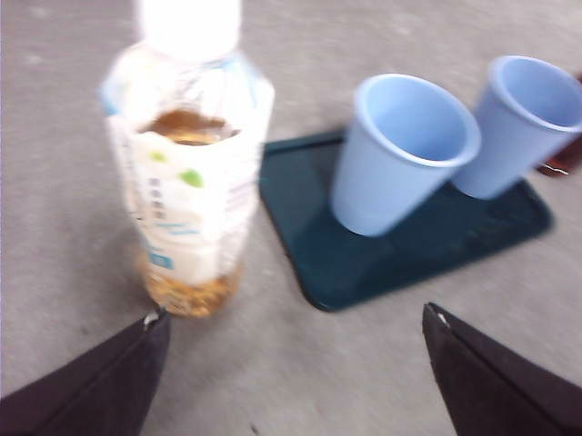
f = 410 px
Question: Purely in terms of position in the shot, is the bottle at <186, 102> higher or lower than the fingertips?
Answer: higher

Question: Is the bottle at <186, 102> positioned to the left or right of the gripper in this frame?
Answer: left

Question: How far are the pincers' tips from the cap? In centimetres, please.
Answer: 9.4 centimeters

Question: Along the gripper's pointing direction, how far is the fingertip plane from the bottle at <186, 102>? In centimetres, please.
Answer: 4.5 centimeters

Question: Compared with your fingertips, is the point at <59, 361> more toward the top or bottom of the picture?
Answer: bottom

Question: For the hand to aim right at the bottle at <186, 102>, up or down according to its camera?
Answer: up

